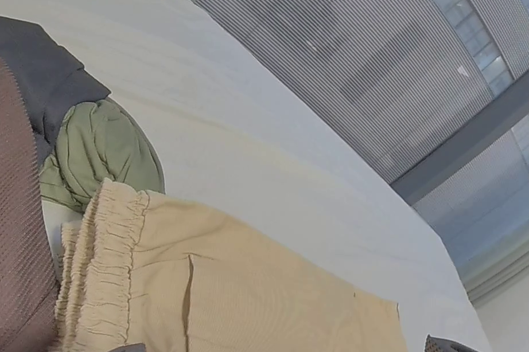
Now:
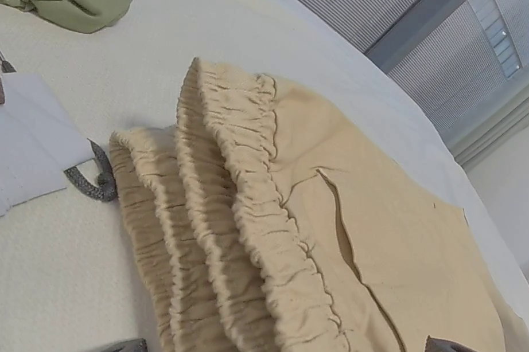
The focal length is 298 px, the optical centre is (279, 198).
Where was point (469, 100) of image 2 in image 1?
[502, 224]
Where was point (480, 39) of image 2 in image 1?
[518, 166]
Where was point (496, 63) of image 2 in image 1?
out of view
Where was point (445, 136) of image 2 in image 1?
[475, 258]
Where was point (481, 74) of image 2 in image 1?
[516, 200]
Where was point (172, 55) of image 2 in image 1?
hidden
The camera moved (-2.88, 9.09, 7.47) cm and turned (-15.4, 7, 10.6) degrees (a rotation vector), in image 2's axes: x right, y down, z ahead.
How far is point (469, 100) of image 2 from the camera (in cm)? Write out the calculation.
Same point in image 1: (502, 224)
Lens distortion: too large to triangulate
Depth ≈ 156.7 cm
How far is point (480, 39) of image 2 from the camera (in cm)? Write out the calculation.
Same point in image 1: (518, 166)
Lens distortion: too large to triangulate
Depth ≈ 125.8 cm
